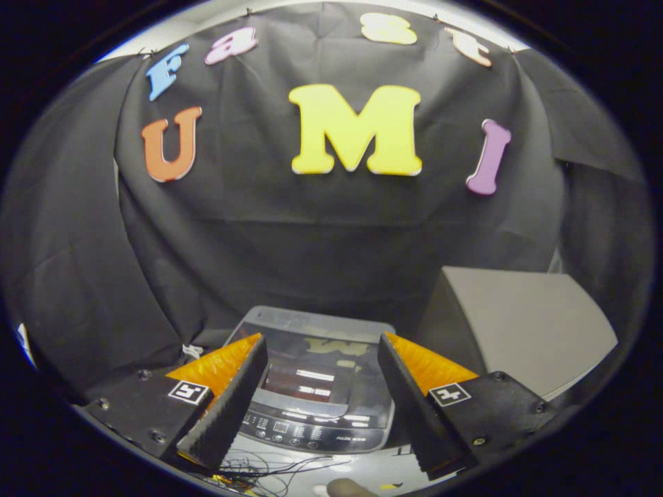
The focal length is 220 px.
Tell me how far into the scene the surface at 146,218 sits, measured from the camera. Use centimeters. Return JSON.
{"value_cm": 51.8}
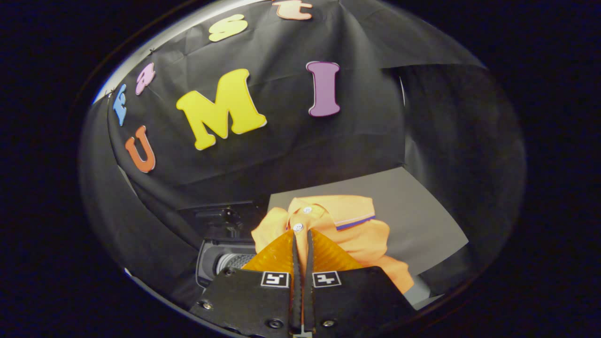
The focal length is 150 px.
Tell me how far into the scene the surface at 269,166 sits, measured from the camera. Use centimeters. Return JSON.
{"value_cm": 68.5}
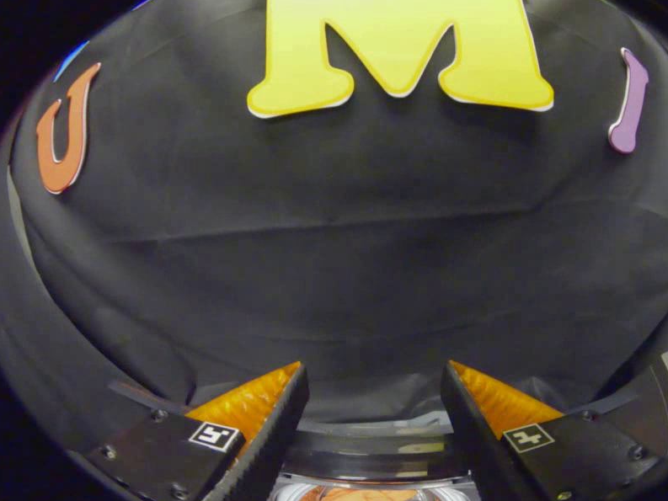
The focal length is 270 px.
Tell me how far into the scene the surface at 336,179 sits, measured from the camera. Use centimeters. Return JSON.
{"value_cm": 32.5}
